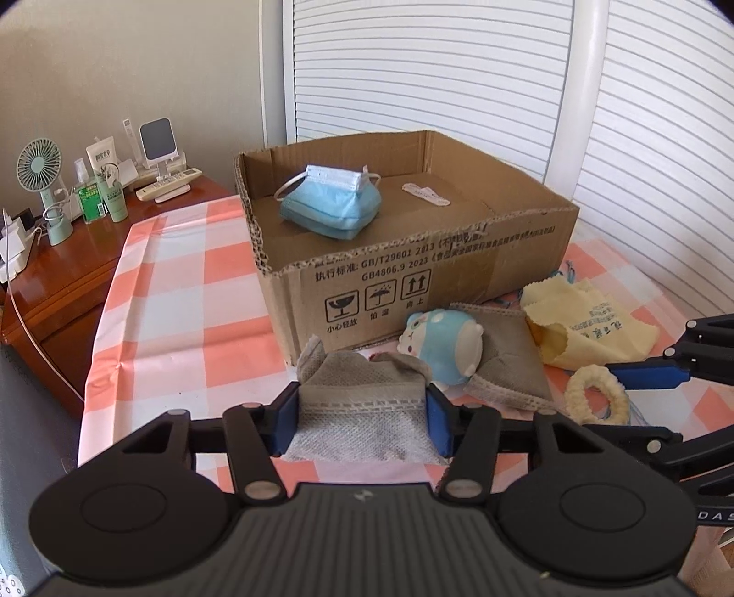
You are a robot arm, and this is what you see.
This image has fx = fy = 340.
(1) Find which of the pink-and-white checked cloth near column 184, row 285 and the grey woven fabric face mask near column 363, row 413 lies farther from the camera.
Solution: the pink-and-white checked cloth
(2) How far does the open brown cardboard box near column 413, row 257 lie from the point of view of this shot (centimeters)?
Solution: 18.9 cm
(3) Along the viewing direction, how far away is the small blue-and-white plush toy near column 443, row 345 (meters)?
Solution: 0.180 m
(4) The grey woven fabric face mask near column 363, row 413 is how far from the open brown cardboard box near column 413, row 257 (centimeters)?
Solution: 9.8 cm
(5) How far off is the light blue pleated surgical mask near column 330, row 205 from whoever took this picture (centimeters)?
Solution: 27.4 cm
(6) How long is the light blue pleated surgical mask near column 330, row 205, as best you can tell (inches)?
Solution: 3.7 in
